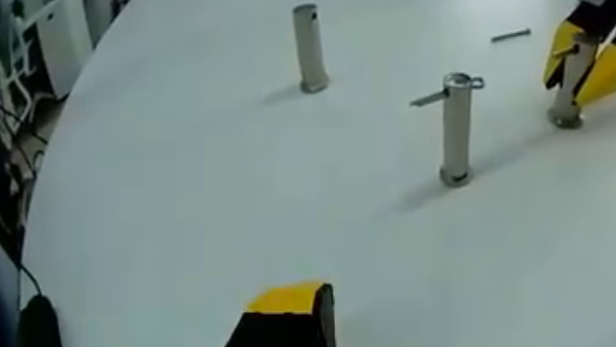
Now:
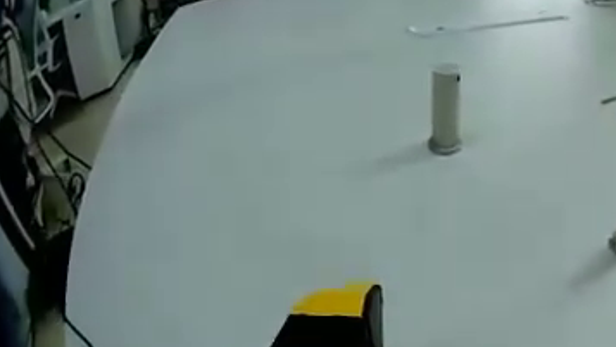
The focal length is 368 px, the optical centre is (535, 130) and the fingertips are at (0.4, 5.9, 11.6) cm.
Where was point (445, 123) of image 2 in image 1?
[309, 61]
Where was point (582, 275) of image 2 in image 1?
[404, 202]
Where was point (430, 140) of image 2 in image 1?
[302, 80]
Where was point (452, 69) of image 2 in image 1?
[309, 7]
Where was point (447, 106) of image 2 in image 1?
[309, 45]
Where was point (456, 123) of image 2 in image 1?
[319, 61]
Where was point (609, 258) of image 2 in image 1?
[438, 186]
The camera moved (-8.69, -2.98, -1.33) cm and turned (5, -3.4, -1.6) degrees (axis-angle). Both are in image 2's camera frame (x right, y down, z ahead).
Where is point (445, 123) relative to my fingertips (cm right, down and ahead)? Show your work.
Same point in image 1: (309, 61)
Lens distortion: too large to triangulate
Depth ≈ 25.9 cm
Right of the camera ≈ -6.5 cm
Down from the camera ≈ -0.5 cm
Offset = (right, down, depth) − fingertips = (-6.5, -0.5, 25.9) − (0.4, 5.9, 11.6) = (-6.9, -6.4, 14.3) cm
Would closing now pinch that exact spot? no
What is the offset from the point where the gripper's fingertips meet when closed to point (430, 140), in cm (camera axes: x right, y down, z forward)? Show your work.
Same point in image 1: (302, 80)
Lens distortion: too large to triangulate
Depth ≈ 27.1 cm
Right of the camera ≈ -7.9 cm
Down from the camera ≈ 0.8 cm
Offset = (right, down, depth) − fingertips = (-7.9, 0.8, 27.1) − (0.4, 5.9, 11.6) = (-8.3, -5.1, 15.5) cm
Would closing now pinch that exact spot? no
